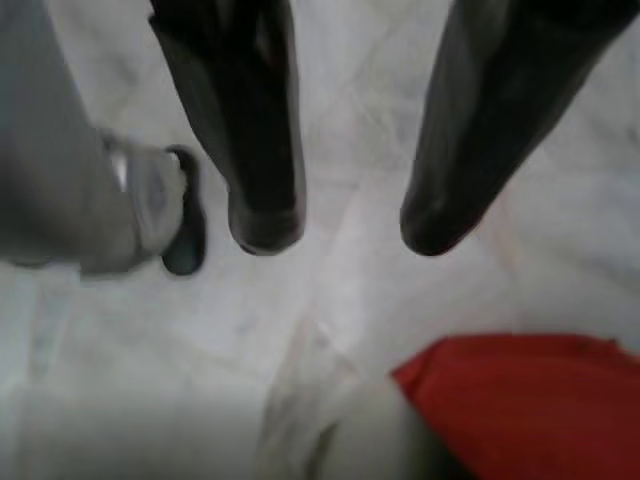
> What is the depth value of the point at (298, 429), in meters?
0.598m or so.
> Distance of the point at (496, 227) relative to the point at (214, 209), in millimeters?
Looks like 453mm.
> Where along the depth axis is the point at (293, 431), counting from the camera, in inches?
23.5in or so.
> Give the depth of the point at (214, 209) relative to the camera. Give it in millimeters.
Approximately 598mm.
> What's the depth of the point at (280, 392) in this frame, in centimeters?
Around 59.6cm.
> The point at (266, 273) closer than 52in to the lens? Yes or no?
Yes
